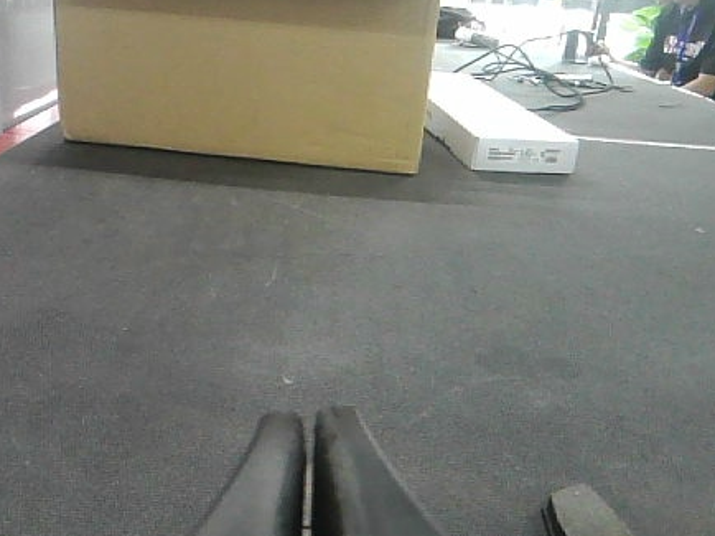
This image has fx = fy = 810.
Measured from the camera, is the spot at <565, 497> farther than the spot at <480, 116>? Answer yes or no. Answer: no
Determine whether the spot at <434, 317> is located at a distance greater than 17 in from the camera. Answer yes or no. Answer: yes
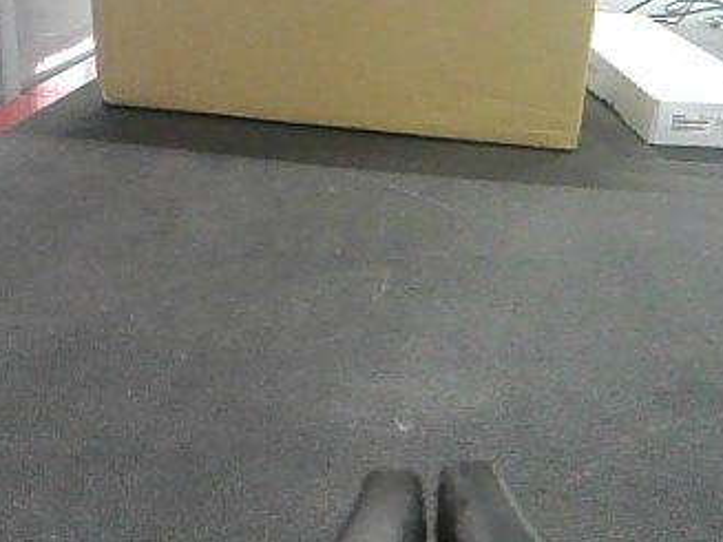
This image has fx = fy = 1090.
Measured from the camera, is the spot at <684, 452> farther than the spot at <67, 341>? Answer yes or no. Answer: no
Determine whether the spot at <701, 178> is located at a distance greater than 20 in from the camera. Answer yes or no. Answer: yes
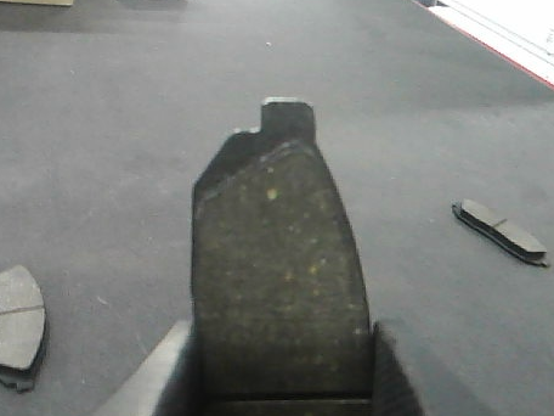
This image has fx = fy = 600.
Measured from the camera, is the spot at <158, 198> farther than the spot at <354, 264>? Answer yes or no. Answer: yes
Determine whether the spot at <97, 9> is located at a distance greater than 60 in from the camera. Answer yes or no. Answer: no
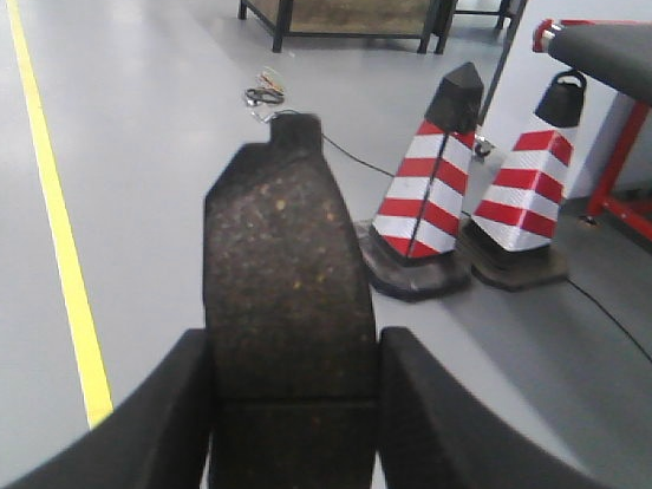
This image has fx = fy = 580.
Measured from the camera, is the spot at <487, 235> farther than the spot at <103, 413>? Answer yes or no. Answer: yes
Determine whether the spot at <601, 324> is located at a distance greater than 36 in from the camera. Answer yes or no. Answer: yes
